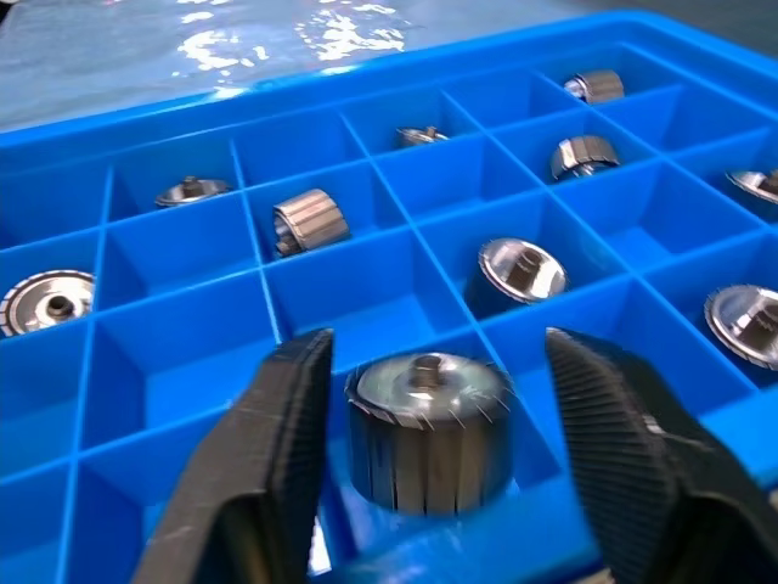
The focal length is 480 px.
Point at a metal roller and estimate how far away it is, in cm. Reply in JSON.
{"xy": [428, 413], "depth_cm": 9.2}
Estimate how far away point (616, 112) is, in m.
0.224
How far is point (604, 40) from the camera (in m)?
0.253
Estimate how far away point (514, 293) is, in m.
0.159
